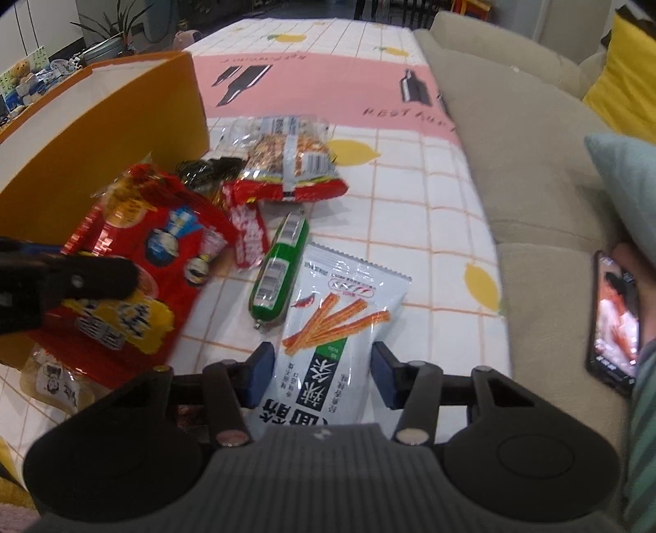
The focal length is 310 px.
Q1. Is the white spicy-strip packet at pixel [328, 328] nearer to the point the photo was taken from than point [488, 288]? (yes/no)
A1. yes

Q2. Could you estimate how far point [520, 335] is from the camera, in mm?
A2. 203 millimetres

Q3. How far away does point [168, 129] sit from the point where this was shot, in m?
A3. 0.234 metres

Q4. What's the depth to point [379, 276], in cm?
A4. 15.1 centimetres

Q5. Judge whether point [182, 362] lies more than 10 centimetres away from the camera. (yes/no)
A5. yes

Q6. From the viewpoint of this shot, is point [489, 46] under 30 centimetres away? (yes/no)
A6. no

